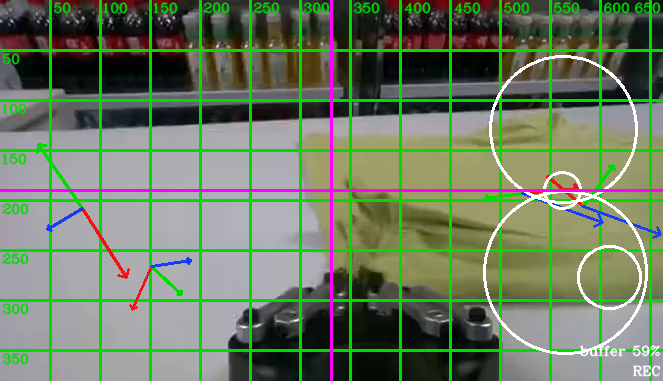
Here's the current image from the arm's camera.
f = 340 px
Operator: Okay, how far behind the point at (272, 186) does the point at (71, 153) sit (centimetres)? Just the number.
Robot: 6.0
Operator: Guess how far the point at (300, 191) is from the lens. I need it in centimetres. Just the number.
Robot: 33.9
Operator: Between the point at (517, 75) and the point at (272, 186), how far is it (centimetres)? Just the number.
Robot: 110.5
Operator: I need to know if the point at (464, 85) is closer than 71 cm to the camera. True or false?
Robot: False.
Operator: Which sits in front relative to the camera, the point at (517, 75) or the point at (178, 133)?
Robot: point at (178, 133)
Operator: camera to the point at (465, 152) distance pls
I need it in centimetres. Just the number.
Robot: 43.7
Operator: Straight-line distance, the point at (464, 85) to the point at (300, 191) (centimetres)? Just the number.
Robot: 94.1
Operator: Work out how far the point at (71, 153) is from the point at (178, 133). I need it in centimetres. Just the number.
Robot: 12.5
